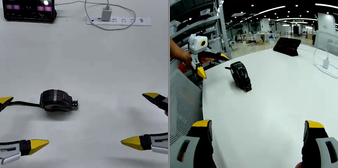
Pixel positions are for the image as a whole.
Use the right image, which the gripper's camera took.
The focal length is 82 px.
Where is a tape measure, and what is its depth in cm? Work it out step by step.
Pixel: (240, 74)
Edges: (232, 63), (250, 90)
Size in pixels = sqrt((250 - 232)^2 + (90 - 63)^2) = 32 px
Physical size ≈ 11.3 cm
Distance = focal length * physical size / size in pixels = 82 * 11.3 / 32 = 29.0 cm
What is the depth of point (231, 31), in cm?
481.2
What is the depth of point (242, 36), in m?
4.894
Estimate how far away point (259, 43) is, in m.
4.151
